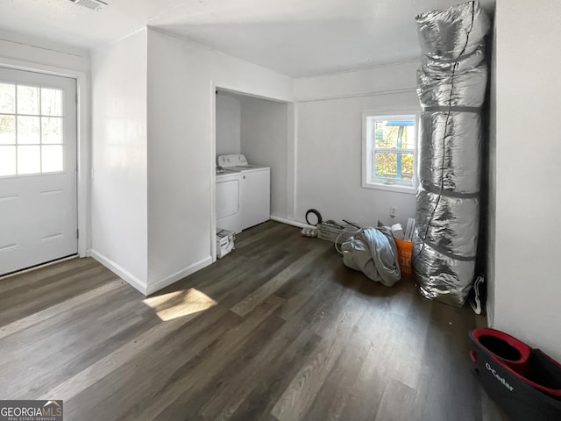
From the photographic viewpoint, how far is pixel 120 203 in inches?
112

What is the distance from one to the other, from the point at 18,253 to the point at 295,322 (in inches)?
118

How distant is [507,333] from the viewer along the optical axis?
5.88 ft

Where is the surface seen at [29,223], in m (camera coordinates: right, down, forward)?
(-2.68, 0.14, 2.97)

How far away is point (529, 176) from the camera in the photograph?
1680 mm

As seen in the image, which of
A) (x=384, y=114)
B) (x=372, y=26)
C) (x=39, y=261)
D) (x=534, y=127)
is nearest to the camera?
(x=534, y=127)

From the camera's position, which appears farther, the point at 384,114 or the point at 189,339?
the point at 384,114

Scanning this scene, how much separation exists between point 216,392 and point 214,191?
2.05m

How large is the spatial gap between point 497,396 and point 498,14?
87.3 inches

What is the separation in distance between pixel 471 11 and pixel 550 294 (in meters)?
1.94

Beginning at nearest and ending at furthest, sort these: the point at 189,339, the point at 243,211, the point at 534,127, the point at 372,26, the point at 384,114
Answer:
the point at 534,127 → the point at 189,339 → the point at 372,26 → the point at 384,114 → the point at 243,211

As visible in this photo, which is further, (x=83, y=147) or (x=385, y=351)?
(x=83, y=147)

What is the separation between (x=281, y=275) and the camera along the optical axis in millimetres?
3006

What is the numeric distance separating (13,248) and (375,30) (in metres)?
4.16

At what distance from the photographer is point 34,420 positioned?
144 cm

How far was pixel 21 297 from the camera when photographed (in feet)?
8.20

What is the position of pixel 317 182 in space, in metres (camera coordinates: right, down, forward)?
(0.60, -0.44, 4.47)

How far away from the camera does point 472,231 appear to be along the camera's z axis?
2.33m

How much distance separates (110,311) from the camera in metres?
2.33

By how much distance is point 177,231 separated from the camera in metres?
2.83

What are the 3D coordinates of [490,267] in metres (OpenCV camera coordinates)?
(1.66, 0.45, 2.21)

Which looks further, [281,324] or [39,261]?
[39,261]

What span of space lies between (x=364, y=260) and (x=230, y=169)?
2.57 m
